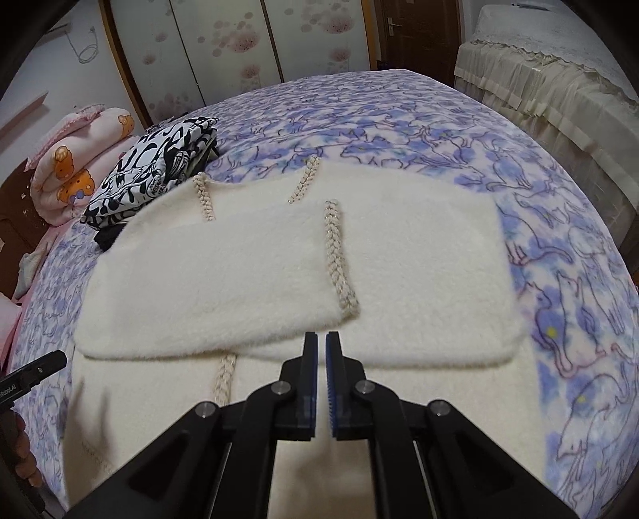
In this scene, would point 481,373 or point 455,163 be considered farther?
point 455,163

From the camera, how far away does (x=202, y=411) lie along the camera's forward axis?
63 millimetres

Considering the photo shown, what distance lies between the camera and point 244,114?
709mm

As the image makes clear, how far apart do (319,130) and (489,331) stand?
46.5 cm

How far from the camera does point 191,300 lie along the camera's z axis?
0.231 metres

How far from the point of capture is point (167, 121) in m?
1.407

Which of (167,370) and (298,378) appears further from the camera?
(167,370)

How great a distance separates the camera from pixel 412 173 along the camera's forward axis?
28.5 centimetres

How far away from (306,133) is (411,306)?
0.416 metres

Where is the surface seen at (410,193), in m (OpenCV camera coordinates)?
(0.106, -0.097, 0.264)

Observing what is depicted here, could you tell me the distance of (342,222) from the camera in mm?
259

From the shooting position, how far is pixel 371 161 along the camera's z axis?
1.099 ft

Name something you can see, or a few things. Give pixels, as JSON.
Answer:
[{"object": "lace-covered cabinet", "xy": [559, 80]}]

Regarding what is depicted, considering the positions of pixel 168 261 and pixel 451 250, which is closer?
pixel 451 250

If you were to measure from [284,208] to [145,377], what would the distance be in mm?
249

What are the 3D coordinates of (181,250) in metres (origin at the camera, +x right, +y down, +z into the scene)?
(-0.176, -0.031, 0.273)

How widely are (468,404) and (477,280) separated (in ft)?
0.346

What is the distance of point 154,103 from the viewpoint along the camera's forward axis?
1447 millimetres
